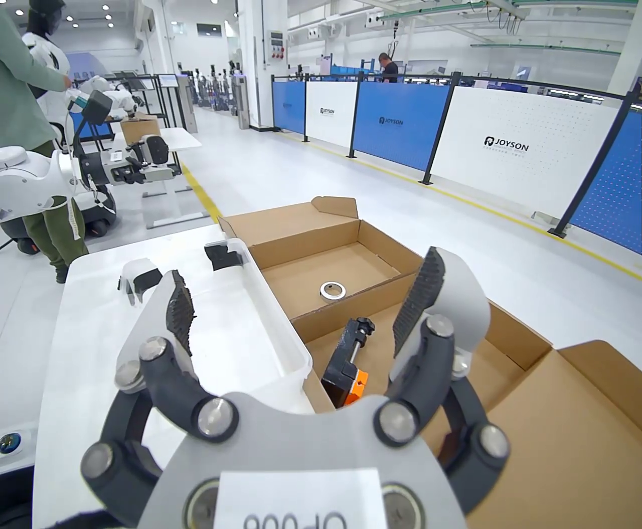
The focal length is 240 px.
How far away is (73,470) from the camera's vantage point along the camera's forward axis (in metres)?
0.24

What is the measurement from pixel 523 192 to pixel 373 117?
189.2 cm

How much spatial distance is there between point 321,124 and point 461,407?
4.24 meters

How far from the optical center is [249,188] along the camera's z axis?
2476 mm

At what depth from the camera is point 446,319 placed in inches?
3.21

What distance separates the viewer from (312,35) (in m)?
5.27

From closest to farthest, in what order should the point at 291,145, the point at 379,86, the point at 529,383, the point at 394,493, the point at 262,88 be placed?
1. the point at 394,493
2. the point at 529,383
3. the point at 379,86
4. the point at 291,145
5. the point at 262,88

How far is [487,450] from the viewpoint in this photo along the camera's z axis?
5.8cm

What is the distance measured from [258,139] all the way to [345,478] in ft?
16.15

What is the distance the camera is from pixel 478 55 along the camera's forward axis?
3255mm

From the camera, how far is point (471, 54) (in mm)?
3322

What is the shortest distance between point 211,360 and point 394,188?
2.45m

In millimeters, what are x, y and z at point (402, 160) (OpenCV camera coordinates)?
(1066, -1154, 2851)

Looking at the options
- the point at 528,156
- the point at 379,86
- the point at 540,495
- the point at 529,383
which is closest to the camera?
the point at 540,495

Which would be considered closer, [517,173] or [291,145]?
[517,173]

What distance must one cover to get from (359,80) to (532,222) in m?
2.54

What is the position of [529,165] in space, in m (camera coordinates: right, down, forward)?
(1.783, -0.744, 1.854)

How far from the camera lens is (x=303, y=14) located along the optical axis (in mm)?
5293

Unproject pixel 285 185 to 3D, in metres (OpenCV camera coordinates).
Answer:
(-0.301, -0.743, 2.529)

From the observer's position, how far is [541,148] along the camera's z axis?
1744mm

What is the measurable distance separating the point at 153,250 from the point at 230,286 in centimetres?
25.5

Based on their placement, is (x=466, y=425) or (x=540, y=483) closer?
(x=466, y=425)

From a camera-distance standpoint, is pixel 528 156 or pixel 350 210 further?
pixel 528 156
